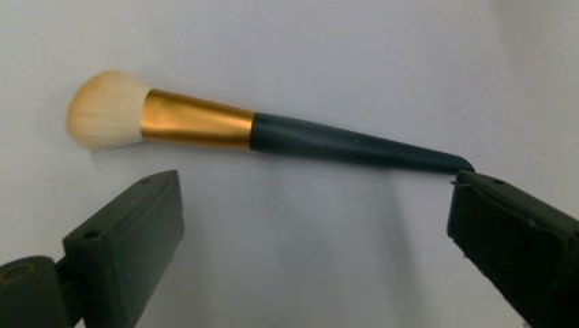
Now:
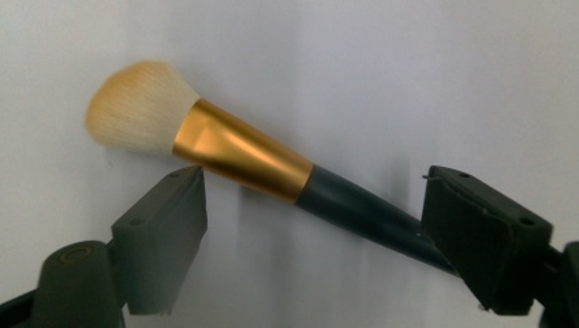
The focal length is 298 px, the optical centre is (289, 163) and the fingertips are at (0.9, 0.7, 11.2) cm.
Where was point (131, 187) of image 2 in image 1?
[118, 182]
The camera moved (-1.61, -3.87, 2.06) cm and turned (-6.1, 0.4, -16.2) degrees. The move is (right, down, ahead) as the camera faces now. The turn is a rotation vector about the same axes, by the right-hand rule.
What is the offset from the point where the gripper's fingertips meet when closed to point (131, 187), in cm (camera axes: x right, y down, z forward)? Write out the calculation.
Match in image 1: (118, 182)
Lens distortion: small
Without the rotation = (118, 182) rotated by (6.1, -0.4, 16.2) degrees = (120, 101)
Parallax in y = 101 - 187 = -86 px
Pixels from centre = 101 - 163 = -62 px
Depth = (focal length * move down - pixels from centre * move ahead) / parallax = (298 * (-3.87) - (-62) * 2.06) / (-86) = (-1153.26 - (-127.72)) / (-86) = -1025.54 / (-86) = 11.9 cm
Right of the camera = (x - centre x) * depth / focal length = (131 - 289) * 11.9 / 298 = -6.3 cm
Down from the camera = (y - centre y) * depth / focal length = (187 - 163) * 11.9 / 298 = 1.0 cm
From the fingertips = (right, down, depth) - fingertips = (-6.3, 1.0, 11.9) - (0.9, 0.7, 11.2) = (-7.2, 0.3, 0.7) cm
Between the fingers? no
